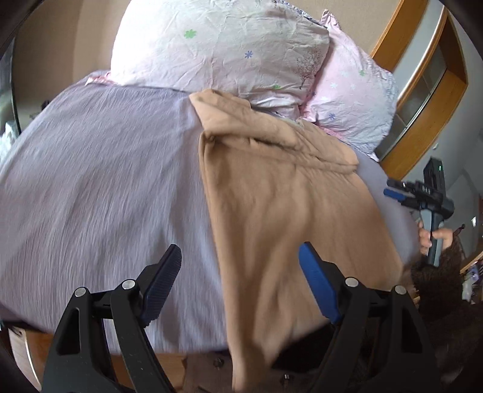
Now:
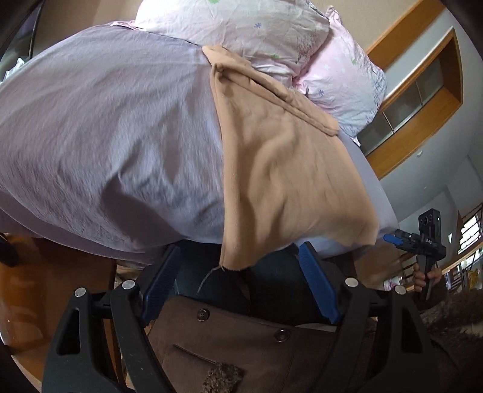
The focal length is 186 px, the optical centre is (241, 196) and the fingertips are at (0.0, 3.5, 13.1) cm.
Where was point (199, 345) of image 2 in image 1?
[217, 388]
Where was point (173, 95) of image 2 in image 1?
[155, 216]
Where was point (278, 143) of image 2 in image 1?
[289, 240]
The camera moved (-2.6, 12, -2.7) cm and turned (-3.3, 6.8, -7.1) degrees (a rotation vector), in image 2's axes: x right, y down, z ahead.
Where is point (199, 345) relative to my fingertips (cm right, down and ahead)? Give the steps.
Match in image 1: (217, 388)
Lens distortion: too large to triangulate
Depth: about 19.2 cm
Right of the camera: about -5.9 cm
Down from the camera: about 20.7 cm
From the fingertips = (right, down, depth) - fingertips = (-5.9, 20.7, 19.2) - (0.0, 3.5, 13.1) = (-5.9, 17.2, 6.1) cm
Between the fingers? no
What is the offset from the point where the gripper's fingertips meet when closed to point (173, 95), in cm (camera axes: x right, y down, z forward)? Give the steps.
Match in image 1: (155, 216)
Lens distortion: too large to triangulate
Depth: about 19.4 cm
Right of the camera: about -8.4 cm
Down from the camera: about -12.6 cm
From the fingertips = (right, down, depth) - fingertips = (-8.4, -12.6, 19.4) - (0.0, 3.5, 13.1) = (-8.4, -16.1, 6.3) cm
Between the fingers? no
